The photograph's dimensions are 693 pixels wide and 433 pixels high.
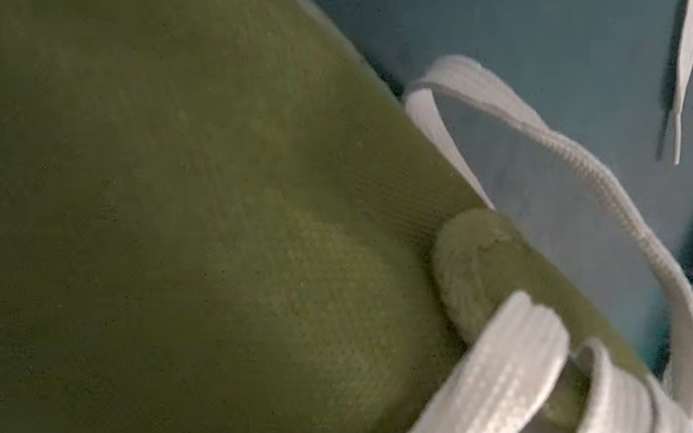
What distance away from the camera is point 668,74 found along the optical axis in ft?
0.701

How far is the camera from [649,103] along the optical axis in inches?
8.31

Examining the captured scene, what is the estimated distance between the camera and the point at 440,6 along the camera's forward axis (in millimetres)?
149

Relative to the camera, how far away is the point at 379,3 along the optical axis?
14.0cm

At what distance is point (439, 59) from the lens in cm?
15.1

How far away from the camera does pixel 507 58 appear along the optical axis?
0.164 metres

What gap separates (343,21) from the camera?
0.136 metres

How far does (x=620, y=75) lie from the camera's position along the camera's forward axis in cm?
19.6

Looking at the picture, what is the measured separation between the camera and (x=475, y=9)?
15.4cm
